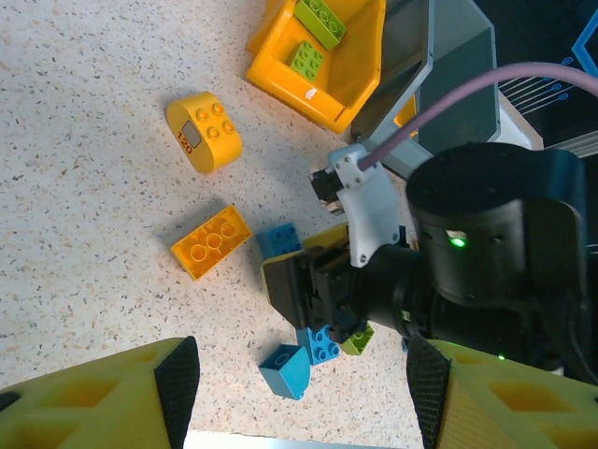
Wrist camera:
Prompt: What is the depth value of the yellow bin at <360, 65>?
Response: That's 39.3 centimetres.

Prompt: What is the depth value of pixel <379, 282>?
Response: That's 23.6 centimetres.

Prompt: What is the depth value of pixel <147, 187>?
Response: That's 28.3 centimetres.

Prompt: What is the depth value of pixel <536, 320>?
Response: That's 17.0 centimetres.

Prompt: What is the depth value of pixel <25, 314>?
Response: That's 22.2 centimetres.

